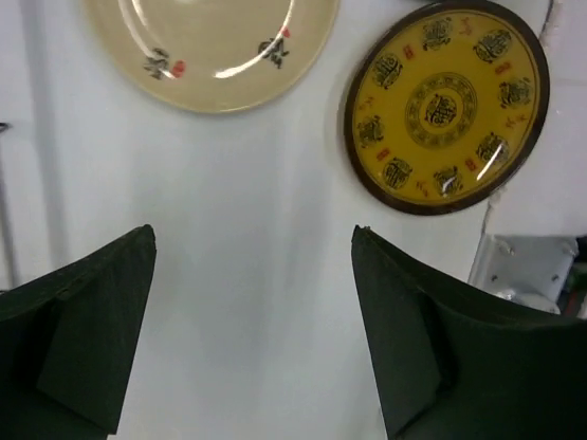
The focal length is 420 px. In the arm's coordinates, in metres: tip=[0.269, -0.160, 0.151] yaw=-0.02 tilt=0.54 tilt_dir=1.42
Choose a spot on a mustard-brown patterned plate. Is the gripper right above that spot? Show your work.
Mustard-brown patterned plate: pixel (448, 96)
Going straight down, the gripper lands at: (243, 142)
Offset right in the image ≈ 0.146 m
Offset up in the image ≈ 0.029 m
Image right, in the arm's axes = (cos(yaw), sin(yaw)) = (cos(-0.02), sin(-0.02)) = (1.000, -0.020)
Image up, in the arm's axes = (-sin(yaw), cos(yaw)) = (0.020, 1.000)
Move = offset right × image right + offset up × image up = 0.146 × (1.000, -0.020) + 0.029 × (0.020, 1.000) = (0.147, 0.026) m
Target = tip + move = (0.269, -0.160) + (0.147, 0.026) = (0.416, -0.134) m
Length of the move = √(0.147² + 0.026²) = 0.149 m
Lined up (within 0.02 m)? 0.149 ≥ 0.02, so no
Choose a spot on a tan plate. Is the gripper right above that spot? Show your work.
Tan plate: pixel (214, 19)
Going straight down, the gripper lands at: (243, 142)
Offset right in the image ≈ -0.017 m
Offset up in the image ≈ 0.080 m
Image right, in the arm's axes = (cos(yaw), sin(yaw)) = (cos(-0.02), sin(-0.02)) = (1.000, -0.020)
Image up, in the arm's axes = (-sin(yaw), cos(yaw)) = (0.020, 1.000)
Move = offset right × image right + offset up × image up = -0.017 × (1.000, -0.020) + 0.080 × (0.020, 1.000) = (-0.015, 0.080) m
Target = tip + move = (0.269, -0.160) + (-0.015, 0.080) = (0.254, -0.080) m
Length of the move = √((-0.015)² + 0.080²) = 0.081 m
Lined up (within 0.02 m)? 0.081 ≥ 0.02, so no
